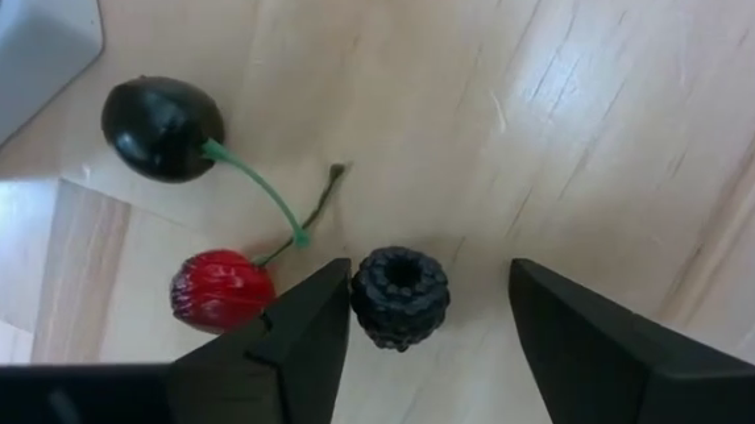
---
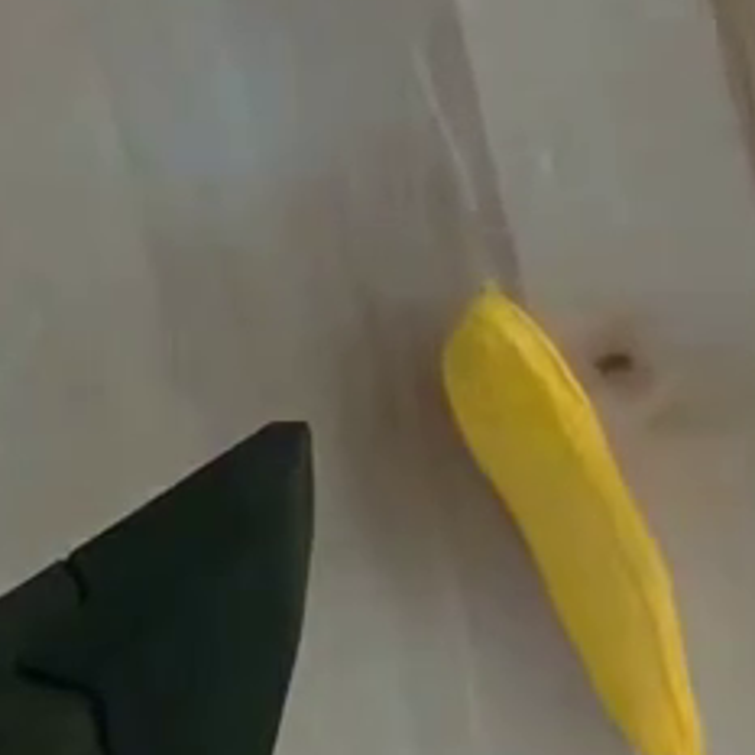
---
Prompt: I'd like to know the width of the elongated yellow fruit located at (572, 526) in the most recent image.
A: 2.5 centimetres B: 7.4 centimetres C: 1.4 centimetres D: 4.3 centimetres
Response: C: 1.4 centimetres

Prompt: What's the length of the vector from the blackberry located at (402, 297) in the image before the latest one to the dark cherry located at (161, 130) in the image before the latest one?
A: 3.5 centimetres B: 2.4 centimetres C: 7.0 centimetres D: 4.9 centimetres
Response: C: 7.0 centimetres

